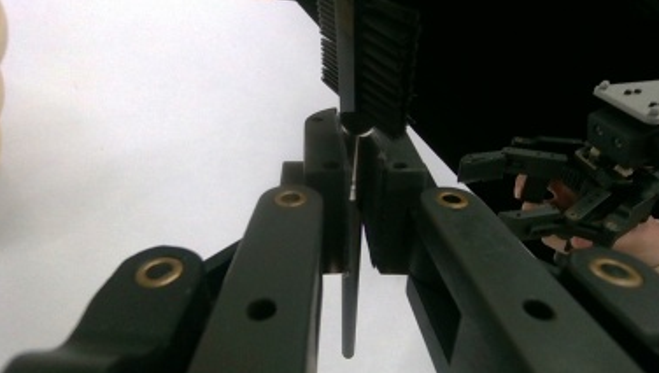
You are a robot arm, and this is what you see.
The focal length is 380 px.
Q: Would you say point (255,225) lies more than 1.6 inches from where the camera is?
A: yes
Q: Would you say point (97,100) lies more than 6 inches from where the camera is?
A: yes
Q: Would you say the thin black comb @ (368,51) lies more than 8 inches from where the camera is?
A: no
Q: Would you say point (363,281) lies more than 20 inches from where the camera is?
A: no
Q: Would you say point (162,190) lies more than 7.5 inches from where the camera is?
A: yes
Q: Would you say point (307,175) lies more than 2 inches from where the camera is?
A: yes
